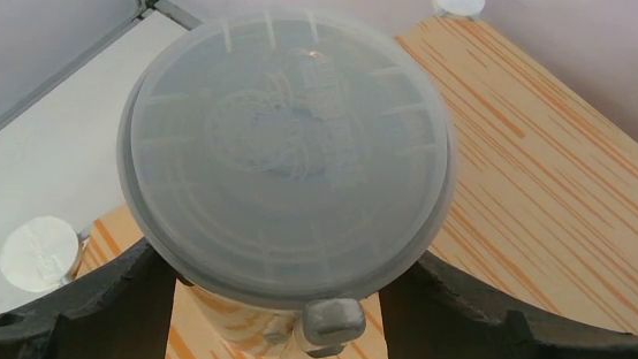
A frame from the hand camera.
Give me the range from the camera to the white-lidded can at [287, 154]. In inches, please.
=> 3.4 in
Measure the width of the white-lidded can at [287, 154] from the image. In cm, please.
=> 6.4 cm
